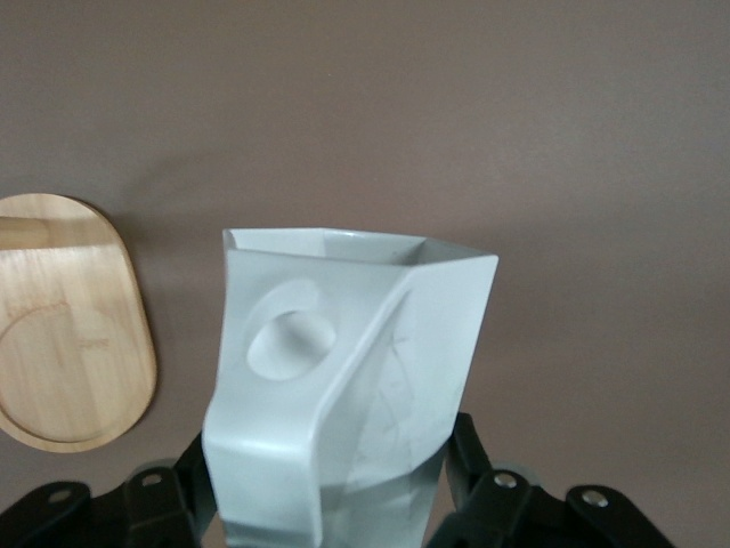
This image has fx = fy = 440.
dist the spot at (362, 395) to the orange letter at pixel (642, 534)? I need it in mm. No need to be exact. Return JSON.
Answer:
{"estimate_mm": null}
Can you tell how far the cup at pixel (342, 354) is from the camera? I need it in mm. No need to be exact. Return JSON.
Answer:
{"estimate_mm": 97}
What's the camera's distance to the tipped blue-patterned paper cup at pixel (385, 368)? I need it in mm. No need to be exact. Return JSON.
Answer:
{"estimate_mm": null}
